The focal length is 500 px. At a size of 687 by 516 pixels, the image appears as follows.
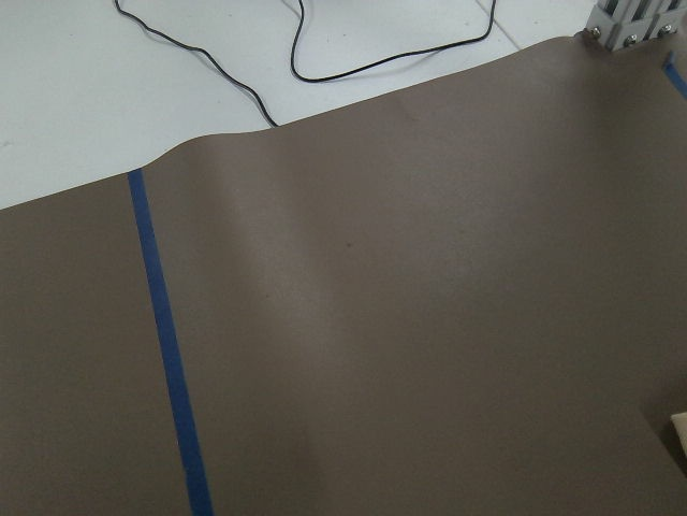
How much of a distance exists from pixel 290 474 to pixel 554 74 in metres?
0.340

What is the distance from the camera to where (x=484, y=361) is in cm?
27.1

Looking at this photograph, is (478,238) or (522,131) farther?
(522,131)

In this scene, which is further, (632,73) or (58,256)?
(632,73)

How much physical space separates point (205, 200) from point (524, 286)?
212 mm

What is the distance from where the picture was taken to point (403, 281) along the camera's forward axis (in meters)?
0.300

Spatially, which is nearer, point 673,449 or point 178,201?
point 673,449

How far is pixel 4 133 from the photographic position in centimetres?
53.1

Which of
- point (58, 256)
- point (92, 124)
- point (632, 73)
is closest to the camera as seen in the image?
point (58, 256)

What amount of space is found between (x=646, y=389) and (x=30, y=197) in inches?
20.87

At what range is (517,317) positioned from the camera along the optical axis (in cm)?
28.4

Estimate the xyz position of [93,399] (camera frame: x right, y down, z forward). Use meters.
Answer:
(-0.137, 0.076, 0.273)

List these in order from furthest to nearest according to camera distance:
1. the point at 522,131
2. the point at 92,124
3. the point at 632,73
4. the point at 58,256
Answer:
the point at 92,124
the point at 632,73
the point at 522,131
the point at 58,256

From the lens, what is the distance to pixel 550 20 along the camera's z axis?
1.925 ft

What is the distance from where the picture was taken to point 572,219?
0.316m

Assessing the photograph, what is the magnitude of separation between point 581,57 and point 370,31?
27.7 centimetres

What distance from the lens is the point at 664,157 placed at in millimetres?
338

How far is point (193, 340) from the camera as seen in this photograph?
288 mm

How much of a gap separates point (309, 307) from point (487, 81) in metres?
0.229

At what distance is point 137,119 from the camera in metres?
0.533

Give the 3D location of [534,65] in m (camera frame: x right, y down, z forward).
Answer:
(0.148, -0.153, 0.389)

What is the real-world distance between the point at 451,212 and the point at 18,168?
44.3 cm

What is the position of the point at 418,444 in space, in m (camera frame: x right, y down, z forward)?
(0.037, 0.092, 0.252)
